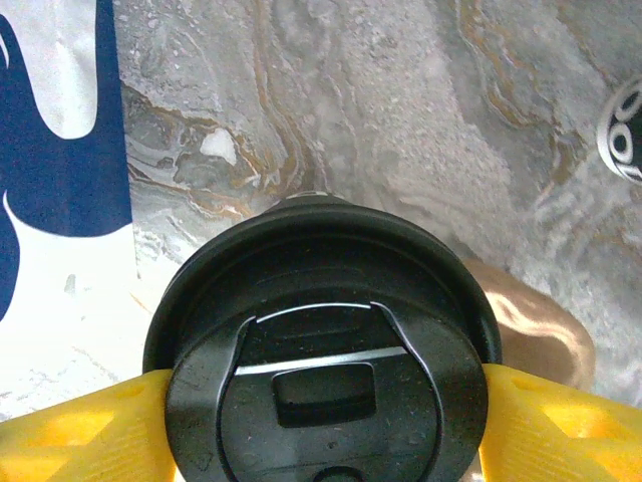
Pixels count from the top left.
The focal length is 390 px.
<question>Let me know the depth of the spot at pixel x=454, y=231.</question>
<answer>About 23.7 cm.</answer>
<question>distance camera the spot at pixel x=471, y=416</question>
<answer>Close to 8.5 cm.</answer>
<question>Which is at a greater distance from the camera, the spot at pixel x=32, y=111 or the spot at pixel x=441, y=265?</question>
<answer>That would be the spot at pixel x=32, y=111.</answer>
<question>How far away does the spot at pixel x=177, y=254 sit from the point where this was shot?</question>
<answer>Depth: 24.2 cm.</answer>
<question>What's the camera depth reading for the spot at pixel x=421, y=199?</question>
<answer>Maybe 23.2 cm.</answer>
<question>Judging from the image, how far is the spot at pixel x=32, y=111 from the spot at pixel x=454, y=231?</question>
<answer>Close to 21.5 cm.</answer>
